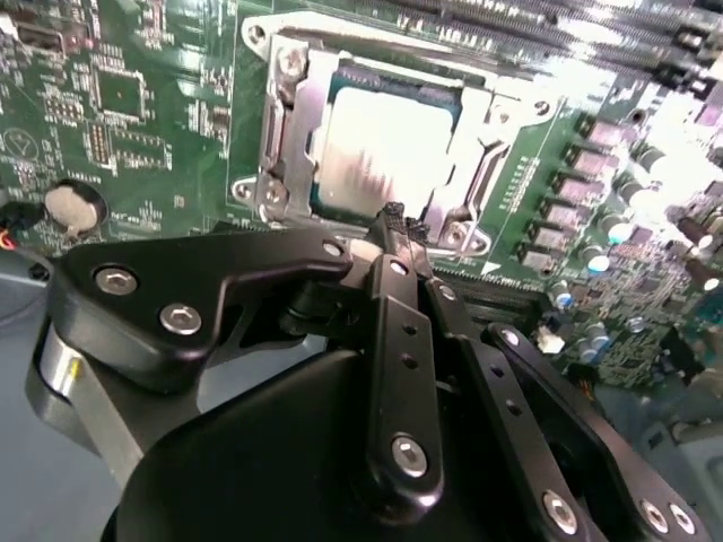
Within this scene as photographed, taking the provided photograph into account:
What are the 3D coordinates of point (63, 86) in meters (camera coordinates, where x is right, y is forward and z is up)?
(-0.102, 0.152, 0.063)

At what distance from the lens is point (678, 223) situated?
0.17 meters

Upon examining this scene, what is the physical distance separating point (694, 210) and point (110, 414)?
0.19 meters

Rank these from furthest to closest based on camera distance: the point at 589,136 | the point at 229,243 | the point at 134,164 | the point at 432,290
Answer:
the point at 134,164 > the point at 589,136 > the point at 432,290 > the point at 229,243

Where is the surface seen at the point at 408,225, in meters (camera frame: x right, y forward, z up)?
(0.017, 0.157, 0.015)

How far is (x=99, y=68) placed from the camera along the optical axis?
0.486 feet

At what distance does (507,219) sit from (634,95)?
5.7 centimetres

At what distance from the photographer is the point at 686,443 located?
0.558 ft

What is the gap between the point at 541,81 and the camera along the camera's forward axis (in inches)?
5.53

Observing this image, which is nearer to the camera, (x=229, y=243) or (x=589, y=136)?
(x=229, y=243)

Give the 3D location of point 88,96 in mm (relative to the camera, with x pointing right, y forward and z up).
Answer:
(-94, 154, 60)

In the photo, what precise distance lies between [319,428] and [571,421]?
58mm

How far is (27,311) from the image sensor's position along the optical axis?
0.18 metres

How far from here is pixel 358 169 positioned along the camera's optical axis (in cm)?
15.5

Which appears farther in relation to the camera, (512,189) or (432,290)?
(512,189)

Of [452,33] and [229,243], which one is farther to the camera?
[452,33]

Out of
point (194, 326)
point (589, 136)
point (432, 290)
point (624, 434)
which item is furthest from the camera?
point (624, 434)

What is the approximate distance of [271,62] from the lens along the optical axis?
0.14 meters

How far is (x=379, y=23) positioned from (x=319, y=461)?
0.12 metres

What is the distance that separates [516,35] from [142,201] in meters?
0.15

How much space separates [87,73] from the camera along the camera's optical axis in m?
0.15

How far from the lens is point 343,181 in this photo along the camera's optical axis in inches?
6.21
